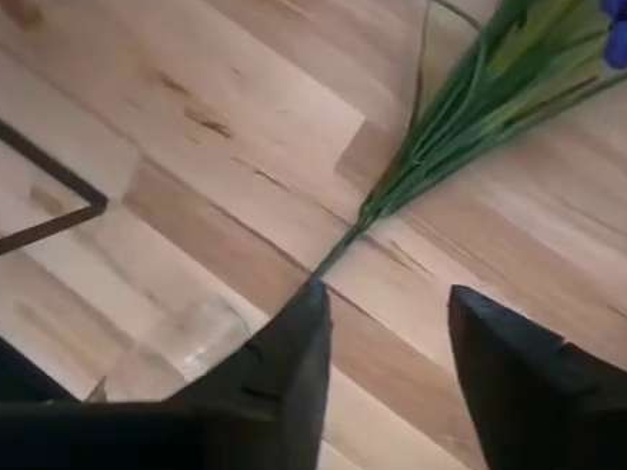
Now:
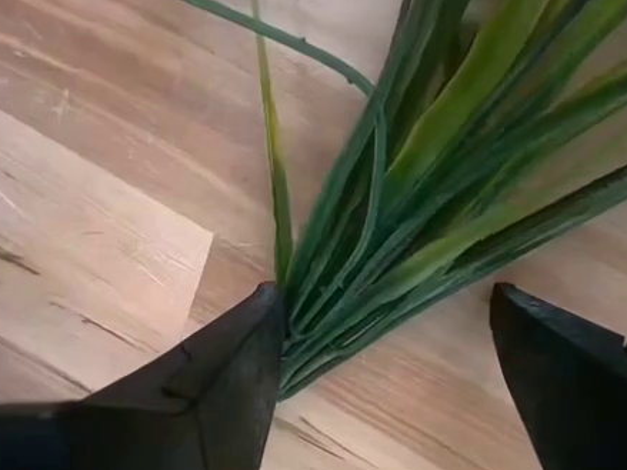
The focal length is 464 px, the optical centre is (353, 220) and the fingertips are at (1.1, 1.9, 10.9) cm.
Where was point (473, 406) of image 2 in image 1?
[503, 232]
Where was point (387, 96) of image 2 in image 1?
[488, 37]
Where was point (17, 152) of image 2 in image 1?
[248, 57]
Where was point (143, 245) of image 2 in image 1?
[316, 121]
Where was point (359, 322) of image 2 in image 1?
[445, 159]
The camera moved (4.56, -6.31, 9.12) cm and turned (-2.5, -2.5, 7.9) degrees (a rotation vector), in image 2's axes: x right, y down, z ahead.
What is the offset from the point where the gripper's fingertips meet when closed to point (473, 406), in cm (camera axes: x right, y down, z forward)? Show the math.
In image 1: (503, 232)
Lens distortion: small
Corrected for the turn = (503, 232) rotated by (2.5, 2.5, -7.9) degrees = (525, 189)
Disparity in y = 189 - 406 = -217 px
Pixels from centre = 189 - 220 = -31 px
Depth = (focal length * move down - pixels from centre * move ahead) / disparity = (464 * (-6.31) - (-31) * 9.12) / (-217) = (-2927.84 - (-282.72)) / (-217) = -2645.12 / (-217) = 12.2 cm
Right of the camera = (x - centre x) * depth / focal length = (473 - 353) * 12.2 / 464 = 3.2 cm
Down from the camera = (y - centre y) * depth / focal length = (406 - 220) * 12.2 / 464 = 4.9 cm
Offset = (right, down, depth) - fingertips = (3.2, 4.9, 12.2) - (1.1, 1.9, 10.9) = (2.1, 3.0, 1.3) cm
Would the fingertips close on that exact spot? no
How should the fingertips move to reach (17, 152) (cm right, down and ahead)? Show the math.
In image 1: (248, 57)
Lens distortion: small
Corrected for the turn = (248, 57) rotated by (2.5, 2.5, -7.9) degrees = (245, 51)
Disparity in x = 245 - 17 = 228 px
Pixels from centre = 245 - 353 = -108 px
Depth = (focal length * move right - pixels from centre * move ahead) / disparity = (464 * 4.56 - (-108) * 9.12) / 228 = (2115.84 - (-984.96)) / 228 = 3100.8 / 228 = 13.6 cm
Right of the camera: about -10.0 cm
Down from the camera: about -2.0 cm
Offset = (right, down, depth) - fingertips = (-10.0, -2.0, 13.6) - (1.1, 1.9, 10.9) = (-11.1, -3.9, 2.7) cm
Would the fingertips close on that exact spot? no
